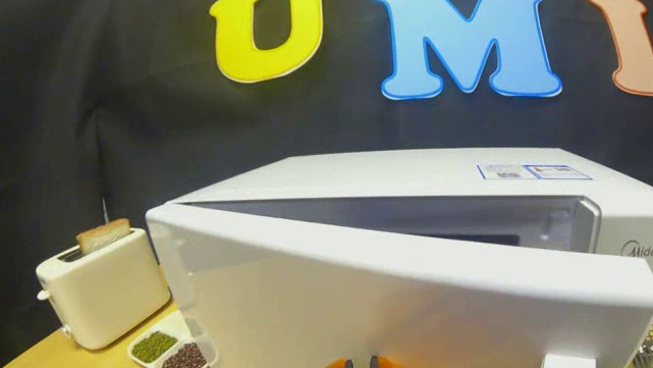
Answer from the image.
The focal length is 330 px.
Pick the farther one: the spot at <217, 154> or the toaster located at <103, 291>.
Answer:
The spot at <217, 154>
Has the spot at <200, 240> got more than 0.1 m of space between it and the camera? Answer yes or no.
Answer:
Yes
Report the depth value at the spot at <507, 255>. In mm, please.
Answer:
106 mm
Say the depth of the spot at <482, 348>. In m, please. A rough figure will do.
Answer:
0.10 m
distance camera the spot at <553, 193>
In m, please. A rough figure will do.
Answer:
0.15 m
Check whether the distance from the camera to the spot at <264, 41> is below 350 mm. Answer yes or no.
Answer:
No
